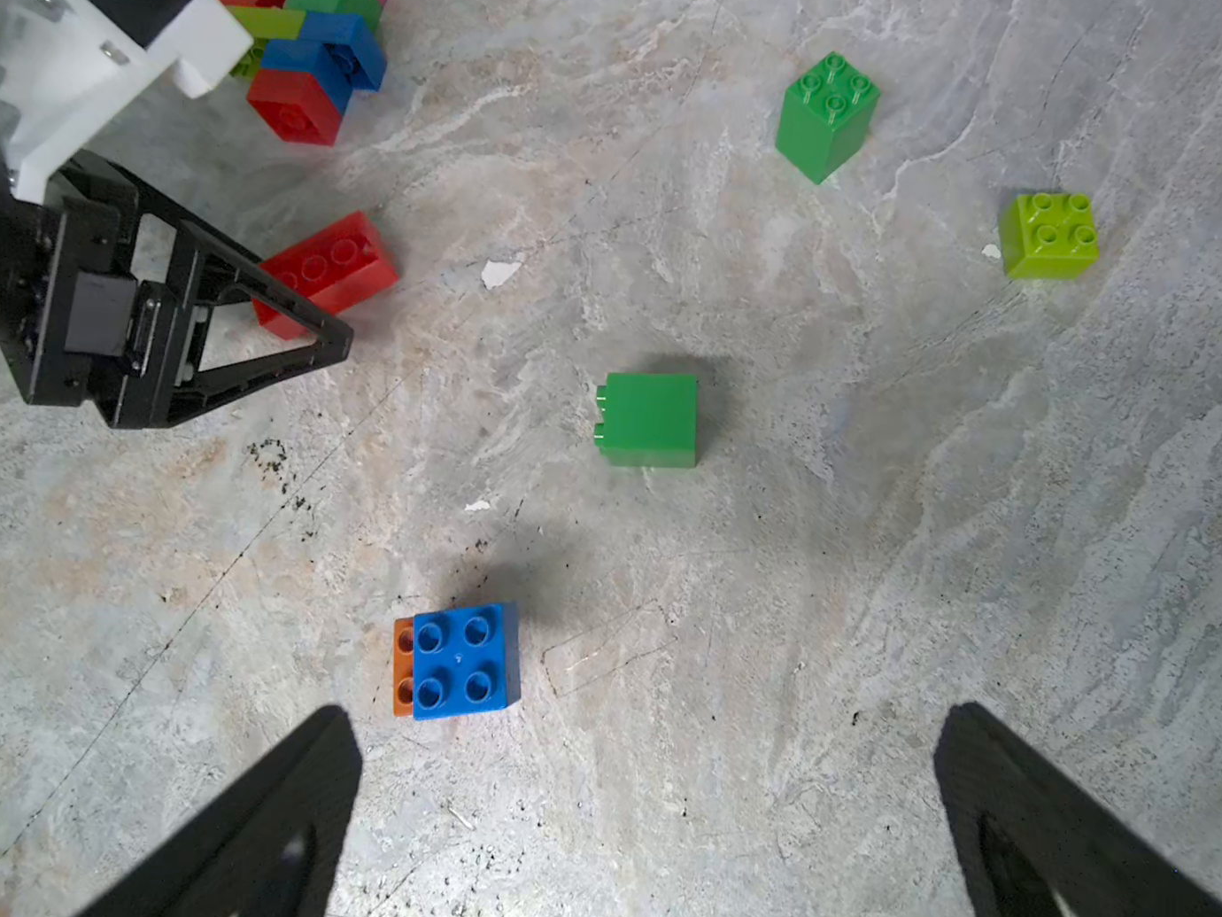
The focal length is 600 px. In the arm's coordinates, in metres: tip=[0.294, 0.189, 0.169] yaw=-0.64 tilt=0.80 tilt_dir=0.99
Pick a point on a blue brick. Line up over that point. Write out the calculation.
Blue brick: at (465, 659)
Going straight down, the gripper lands at: (661, 669)
Error right in the picture: about -0.066 m
Error up in the picture: about 0.005 m
Picture right, in the arm's axes = (cos(yaw), sin(yaw)) = (cos(-0.64), sin(-0.64)) = (0.802, -0.597)
Picture up, in the arm's axes = (-sin(yaw), cos(yaw)) = (0.597, 0.802)
Move = error right * picture right + error up * picture up = -0.066 * (0.802, -0.597) + 0.005 * (0.597, 0.802) = (-0.050, 0.043) m
New position = tip + move = (0.294, 0.189) + (-0.050, 0.043) = (0.244, 0.232) m
Length of the move = sqrt((-0.050)^2 + 0.043^2) = 0.066 m
Lined up before moving (within 0.02 m)? 0.066 >= 0.02, so no
